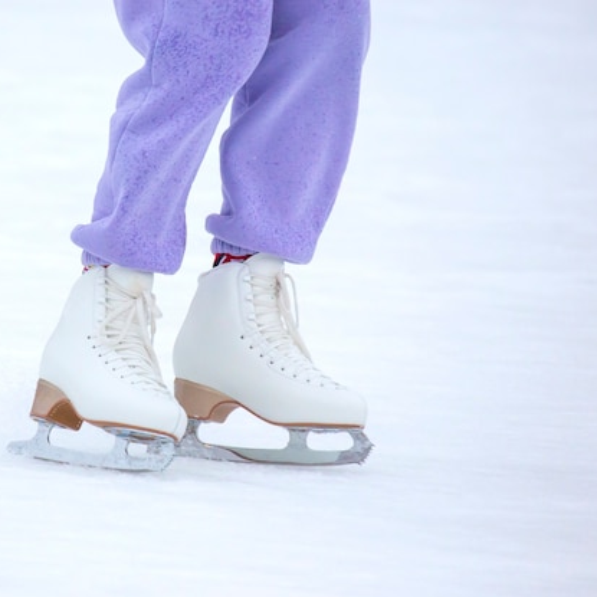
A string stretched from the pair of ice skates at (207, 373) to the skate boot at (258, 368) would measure 0.07m.
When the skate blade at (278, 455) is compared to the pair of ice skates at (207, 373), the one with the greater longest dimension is the pair of ice skates.
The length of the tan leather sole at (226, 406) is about 0.25m.
